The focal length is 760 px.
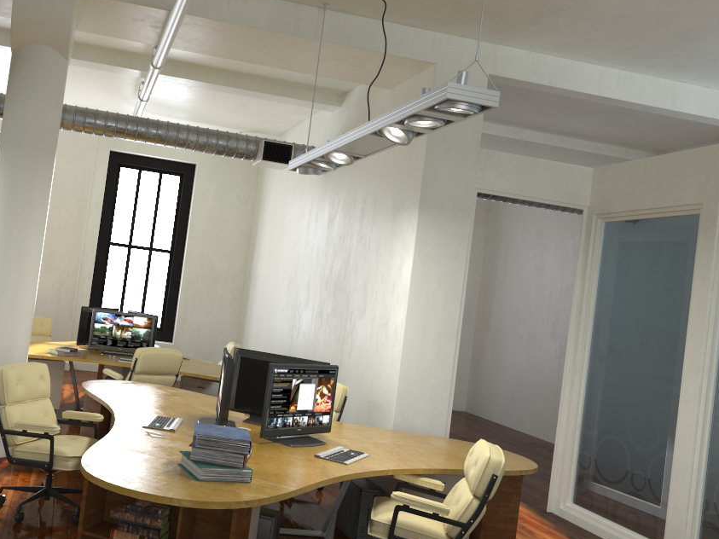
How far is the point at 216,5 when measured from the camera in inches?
262

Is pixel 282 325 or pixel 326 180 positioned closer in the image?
pixel 326 180

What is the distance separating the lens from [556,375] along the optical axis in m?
13.0

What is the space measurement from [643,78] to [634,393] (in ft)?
10.5

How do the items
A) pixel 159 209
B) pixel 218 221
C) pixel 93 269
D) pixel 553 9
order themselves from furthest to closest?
pixel 159 209, pixel 218 221, pixel 93 269, pixel 553 9

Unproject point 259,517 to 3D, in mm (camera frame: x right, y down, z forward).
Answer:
(-605, 1512, 4595)

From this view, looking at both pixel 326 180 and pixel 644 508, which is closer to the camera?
pixel 644 508

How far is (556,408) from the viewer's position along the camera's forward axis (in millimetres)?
12865

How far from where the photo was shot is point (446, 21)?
7177 mm

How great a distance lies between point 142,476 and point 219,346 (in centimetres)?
994

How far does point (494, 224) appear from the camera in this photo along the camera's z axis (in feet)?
50.3

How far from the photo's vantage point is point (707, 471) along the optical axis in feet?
21.1

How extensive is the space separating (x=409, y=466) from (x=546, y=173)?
12.4ft

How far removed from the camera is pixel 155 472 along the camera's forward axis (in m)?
3.88

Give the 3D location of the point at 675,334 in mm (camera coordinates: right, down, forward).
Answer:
(2574, 542, 6923)

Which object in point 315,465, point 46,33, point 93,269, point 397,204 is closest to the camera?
point 315,465

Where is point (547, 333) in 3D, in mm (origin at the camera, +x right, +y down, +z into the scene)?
(3034, 1063, 13352)

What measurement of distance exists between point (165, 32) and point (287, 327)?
202 inches

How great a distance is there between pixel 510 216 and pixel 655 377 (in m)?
8.03

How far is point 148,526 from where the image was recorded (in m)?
3.76

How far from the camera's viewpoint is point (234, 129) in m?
12.5

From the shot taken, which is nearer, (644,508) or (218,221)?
(644,508)

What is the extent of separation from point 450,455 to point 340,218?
13.6ft
